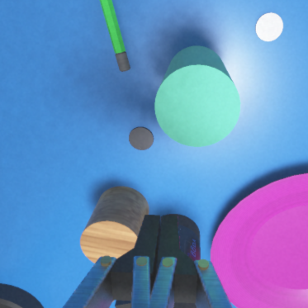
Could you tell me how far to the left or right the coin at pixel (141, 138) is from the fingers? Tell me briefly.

That's 0.024 m to the left.

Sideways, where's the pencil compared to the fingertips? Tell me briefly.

0.043 m to the left or so.

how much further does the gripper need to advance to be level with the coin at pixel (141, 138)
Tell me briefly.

0.101 m or so.

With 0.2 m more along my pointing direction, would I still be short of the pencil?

no

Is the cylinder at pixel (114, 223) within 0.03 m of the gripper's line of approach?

no

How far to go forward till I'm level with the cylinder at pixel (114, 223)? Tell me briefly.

0.053 m in the pointing direction.

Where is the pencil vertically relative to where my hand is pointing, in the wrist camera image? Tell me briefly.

The pencil is 0.110 m up.

